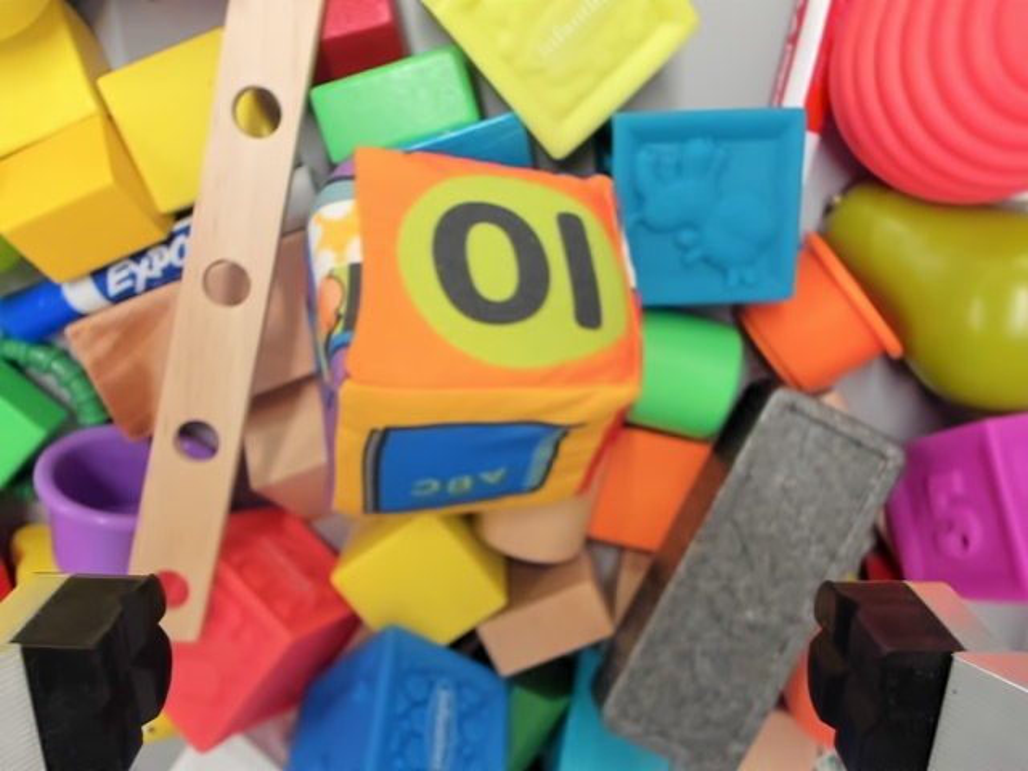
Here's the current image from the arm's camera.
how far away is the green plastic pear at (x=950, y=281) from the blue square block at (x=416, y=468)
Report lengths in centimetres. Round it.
17 cm

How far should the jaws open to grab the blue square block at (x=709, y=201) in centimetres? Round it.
5 cm

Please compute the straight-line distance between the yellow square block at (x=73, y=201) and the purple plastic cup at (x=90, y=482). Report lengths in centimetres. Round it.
10 cm

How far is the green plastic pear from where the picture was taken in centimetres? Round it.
25 cm

